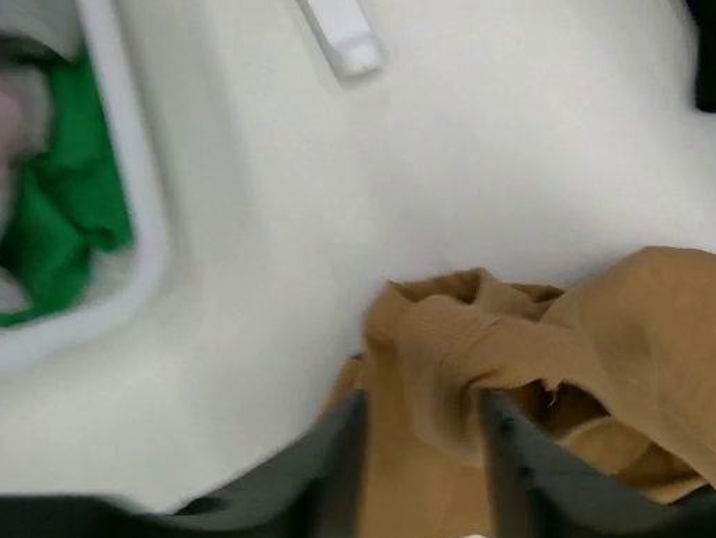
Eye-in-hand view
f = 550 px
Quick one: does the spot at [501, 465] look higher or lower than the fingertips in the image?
lower
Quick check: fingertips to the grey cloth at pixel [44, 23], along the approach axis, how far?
19.6 centimetres
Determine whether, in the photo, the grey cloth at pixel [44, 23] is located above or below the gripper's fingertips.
above
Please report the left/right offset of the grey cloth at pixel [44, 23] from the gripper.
left 18.5 centimetres
